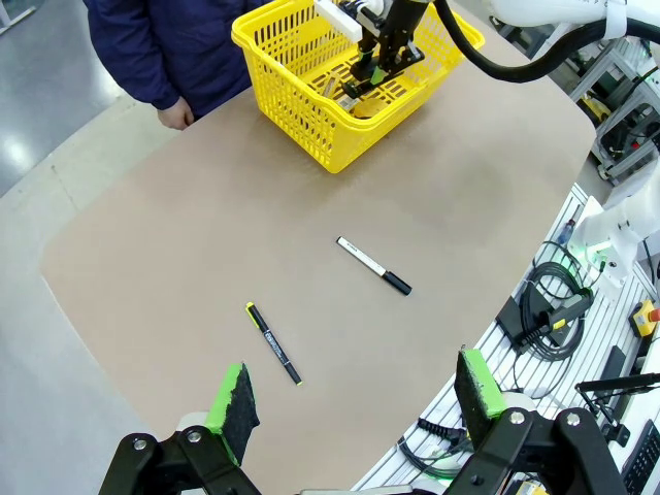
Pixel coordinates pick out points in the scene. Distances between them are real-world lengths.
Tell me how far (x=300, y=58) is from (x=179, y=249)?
38.6 centimetres

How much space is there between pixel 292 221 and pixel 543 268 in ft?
2.009

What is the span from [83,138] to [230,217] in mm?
1500

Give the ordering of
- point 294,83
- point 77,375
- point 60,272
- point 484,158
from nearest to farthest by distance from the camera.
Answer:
point 294,83 < point 60,272 < point 484,158 < point 77,375

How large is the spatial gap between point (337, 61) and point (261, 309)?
1.651 feet

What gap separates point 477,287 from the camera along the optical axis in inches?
23.16

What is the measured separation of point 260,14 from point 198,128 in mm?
226

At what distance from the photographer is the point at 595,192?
1.957m

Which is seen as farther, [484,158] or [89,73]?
[89,73]

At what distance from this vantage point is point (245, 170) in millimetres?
583

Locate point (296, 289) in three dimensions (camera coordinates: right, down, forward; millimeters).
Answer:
(-49, 54, 538)

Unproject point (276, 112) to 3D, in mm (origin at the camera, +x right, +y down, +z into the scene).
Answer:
(-84, -219, 559)

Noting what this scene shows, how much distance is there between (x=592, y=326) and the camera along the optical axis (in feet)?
2.539

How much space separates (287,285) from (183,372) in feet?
0.646

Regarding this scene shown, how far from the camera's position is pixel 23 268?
1.256m

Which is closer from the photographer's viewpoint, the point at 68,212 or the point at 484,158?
the point at 484,158

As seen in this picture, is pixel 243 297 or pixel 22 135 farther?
pixel 22 135

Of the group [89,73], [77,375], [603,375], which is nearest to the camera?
[603,375]

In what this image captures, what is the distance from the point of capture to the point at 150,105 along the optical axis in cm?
160.1

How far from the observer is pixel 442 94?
0.714 metres

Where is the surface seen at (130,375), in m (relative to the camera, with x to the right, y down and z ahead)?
(-0.284, 0.177, 0.459)

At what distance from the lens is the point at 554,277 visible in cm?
79.4

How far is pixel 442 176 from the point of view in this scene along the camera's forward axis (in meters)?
0.645
